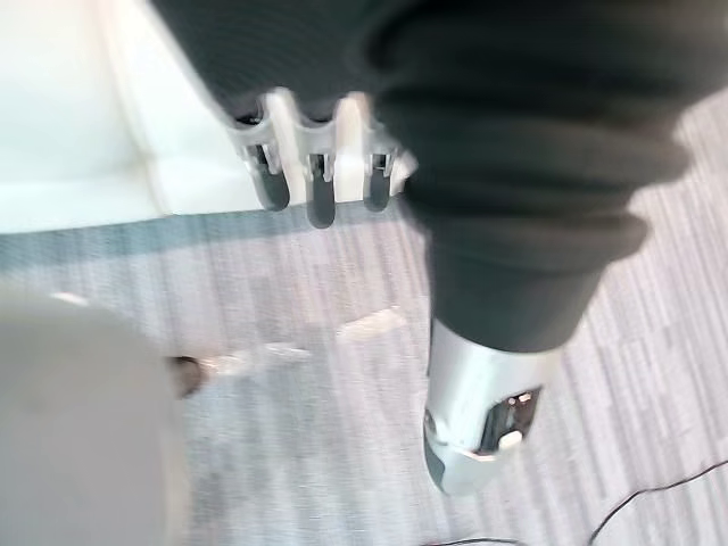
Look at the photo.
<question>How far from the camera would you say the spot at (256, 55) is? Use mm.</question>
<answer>The camera is 73 millimetres from the spot at (256, 55).</answer>
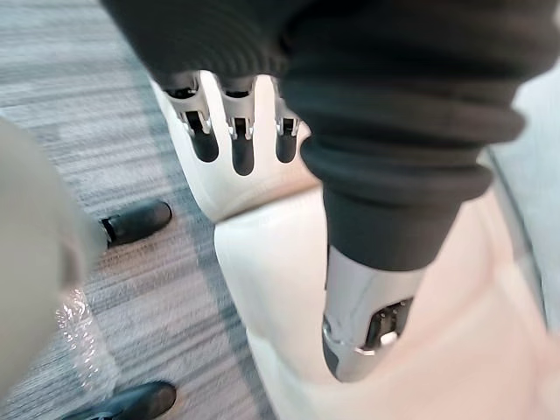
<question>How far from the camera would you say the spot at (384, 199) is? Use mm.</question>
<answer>The camera is 55 millimetres from the spot at (384, 199).</answer>
